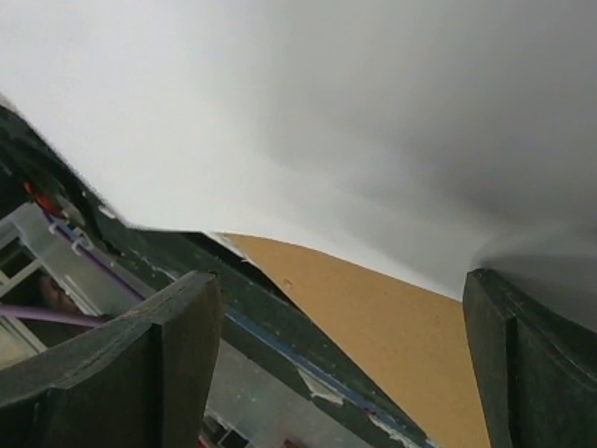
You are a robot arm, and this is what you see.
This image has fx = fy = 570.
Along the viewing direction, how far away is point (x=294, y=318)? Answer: 11.7 in
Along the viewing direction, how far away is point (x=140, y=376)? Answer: 3.9 in
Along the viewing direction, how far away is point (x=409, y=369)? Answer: 8.7 in
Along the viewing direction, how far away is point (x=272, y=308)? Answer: 12.2 in
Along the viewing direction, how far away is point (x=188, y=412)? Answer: 4.8 in
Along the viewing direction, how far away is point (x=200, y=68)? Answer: 6.7 in
